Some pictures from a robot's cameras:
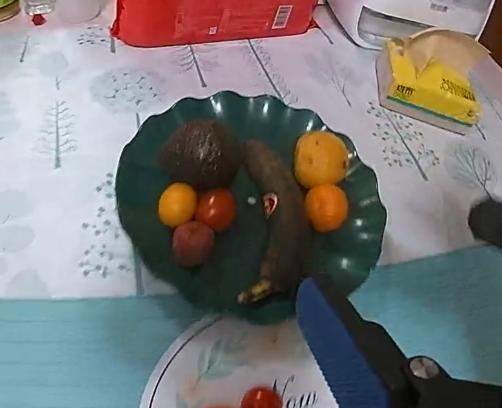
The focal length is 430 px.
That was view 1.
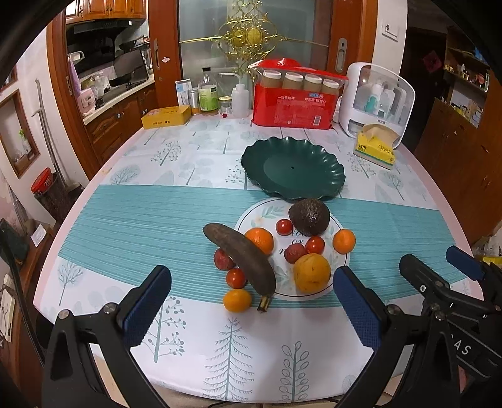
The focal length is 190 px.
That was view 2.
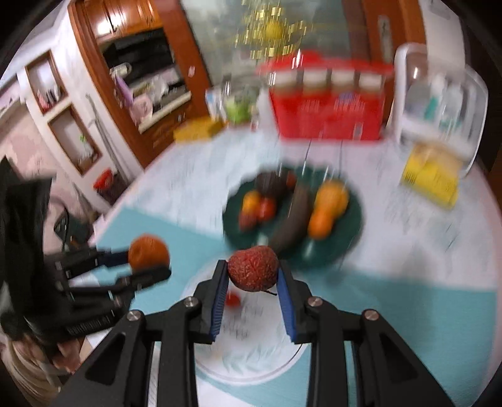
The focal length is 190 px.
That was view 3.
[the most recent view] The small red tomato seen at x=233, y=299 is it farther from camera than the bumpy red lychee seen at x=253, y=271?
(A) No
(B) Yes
B
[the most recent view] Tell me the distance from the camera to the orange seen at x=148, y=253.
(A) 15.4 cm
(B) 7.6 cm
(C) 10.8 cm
A
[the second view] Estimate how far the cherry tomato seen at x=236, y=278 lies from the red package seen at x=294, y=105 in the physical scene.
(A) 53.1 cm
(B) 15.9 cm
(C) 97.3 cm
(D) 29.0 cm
A
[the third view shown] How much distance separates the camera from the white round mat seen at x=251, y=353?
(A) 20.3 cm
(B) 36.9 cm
A
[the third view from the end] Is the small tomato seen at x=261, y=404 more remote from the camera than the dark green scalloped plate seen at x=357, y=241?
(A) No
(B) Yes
A
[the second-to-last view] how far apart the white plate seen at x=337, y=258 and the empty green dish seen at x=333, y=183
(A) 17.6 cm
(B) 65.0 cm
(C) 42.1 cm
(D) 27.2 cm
A
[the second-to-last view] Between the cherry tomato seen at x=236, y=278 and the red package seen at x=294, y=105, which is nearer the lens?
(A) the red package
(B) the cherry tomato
B
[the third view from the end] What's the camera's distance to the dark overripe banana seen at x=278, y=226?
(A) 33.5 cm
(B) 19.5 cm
A
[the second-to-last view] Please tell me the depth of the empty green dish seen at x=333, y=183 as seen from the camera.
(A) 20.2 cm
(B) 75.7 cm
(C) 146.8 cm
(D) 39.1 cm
D
